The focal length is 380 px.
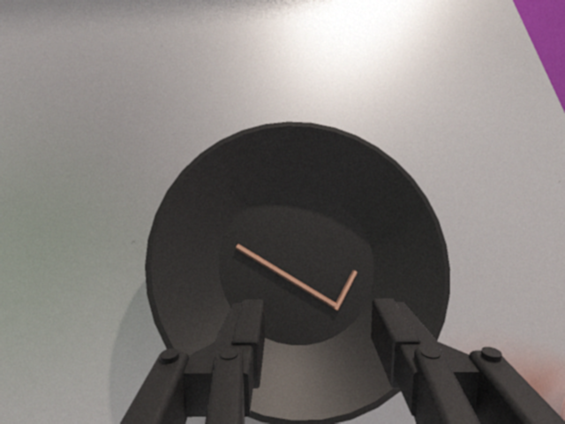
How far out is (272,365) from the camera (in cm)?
19.4

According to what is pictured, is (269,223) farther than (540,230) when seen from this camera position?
No

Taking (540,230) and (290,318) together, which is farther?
(540,230)

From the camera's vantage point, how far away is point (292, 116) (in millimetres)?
254

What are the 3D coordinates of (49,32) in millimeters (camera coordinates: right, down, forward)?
(-158, -122, 257)

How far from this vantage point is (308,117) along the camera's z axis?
0.836ft

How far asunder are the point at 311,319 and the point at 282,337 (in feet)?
0.06

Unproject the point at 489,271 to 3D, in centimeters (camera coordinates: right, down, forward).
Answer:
(12.7, 3.7, 23.2)

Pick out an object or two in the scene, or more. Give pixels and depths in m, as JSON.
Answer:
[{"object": "hex key", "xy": [298, 283], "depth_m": 0.212}, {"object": "plate", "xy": [312, 236], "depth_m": 0.224}]

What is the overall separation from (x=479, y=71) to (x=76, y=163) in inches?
11.29

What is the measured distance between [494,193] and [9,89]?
0.32 m

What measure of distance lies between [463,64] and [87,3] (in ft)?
0.90

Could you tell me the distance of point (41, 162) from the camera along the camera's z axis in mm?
227

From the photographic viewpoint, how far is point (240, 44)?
269 millimetres

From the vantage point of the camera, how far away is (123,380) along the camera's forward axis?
0.636 ft

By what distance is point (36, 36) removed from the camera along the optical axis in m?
0.25

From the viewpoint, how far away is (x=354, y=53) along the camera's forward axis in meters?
0.28

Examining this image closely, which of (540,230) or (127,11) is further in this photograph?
(127,11)
